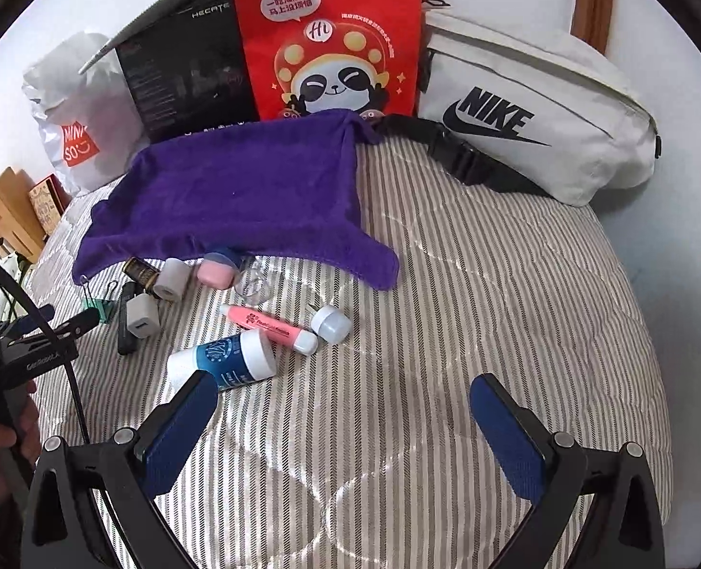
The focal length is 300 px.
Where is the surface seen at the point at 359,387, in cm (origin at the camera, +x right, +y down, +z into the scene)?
(0.7, 7.2, 19.7)

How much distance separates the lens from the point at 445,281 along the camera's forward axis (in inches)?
9.53

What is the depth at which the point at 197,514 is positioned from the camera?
0.141m

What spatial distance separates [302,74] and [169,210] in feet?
0.801

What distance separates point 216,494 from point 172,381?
0.086 meters

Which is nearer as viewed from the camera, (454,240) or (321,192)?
(454,240)

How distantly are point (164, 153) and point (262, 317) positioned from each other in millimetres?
343

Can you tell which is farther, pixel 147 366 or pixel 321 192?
pixel 321 192

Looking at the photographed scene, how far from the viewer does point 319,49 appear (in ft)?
0.937

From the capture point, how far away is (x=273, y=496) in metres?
0.154

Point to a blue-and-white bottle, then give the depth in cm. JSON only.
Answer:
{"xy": [228, 359], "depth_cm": 17.7}

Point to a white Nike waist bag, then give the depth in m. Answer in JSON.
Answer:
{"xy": [531, 111], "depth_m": 0.245}

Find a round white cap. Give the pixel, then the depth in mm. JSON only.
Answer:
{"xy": [331, 324], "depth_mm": 204}

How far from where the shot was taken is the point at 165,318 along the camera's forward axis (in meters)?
0.234

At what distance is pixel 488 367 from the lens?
7.84 inches

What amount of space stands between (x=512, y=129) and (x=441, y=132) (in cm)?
8.8

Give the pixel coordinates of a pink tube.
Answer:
[266,325]

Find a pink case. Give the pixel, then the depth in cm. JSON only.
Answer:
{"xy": [216, 272], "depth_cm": 23.8}

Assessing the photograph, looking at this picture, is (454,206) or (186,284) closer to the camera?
(186,284)

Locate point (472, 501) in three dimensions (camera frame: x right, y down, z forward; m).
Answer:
(0.082, 0.144, 0.146)

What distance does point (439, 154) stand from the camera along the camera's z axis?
1.056ft

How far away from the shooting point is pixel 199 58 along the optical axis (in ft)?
0.933
